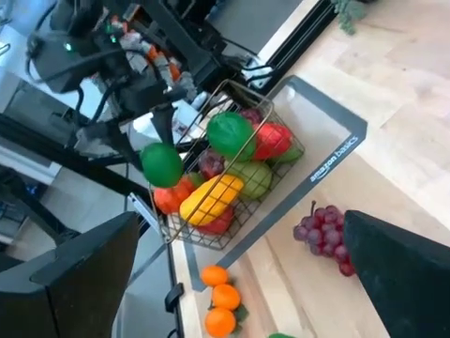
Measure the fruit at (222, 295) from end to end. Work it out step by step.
Physical size ≈ 4.4 cm
Endpoints: (212, 293), (240, 299)
Size in the image = √((240 - 212)² + (299 - 293)²) = 29 px
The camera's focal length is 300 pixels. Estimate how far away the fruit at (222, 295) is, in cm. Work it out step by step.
Depth = focal length · physical size / size in the image = 300 · 4.4 / 29 = 45.5 cm
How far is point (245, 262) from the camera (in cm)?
50.6
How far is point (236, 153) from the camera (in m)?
0.46
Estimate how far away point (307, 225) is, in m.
0.40
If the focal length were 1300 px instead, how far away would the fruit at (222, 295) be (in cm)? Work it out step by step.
Depth = focal length · physical size / size in the image = 1300 · 4.4 / 29 = 197.2 cm
